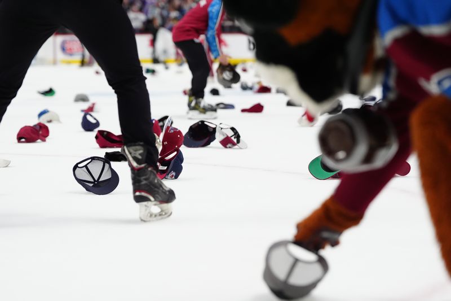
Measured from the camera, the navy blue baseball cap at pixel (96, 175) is 400.5 cm away.
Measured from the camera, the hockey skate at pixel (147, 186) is 360.6 cm away.
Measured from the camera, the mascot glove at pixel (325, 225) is 278.1 cm away.
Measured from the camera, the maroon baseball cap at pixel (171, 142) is 433.0 cm away.
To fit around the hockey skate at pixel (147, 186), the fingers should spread 11.1 cm.
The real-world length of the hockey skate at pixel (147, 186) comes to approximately 29.6 cm.
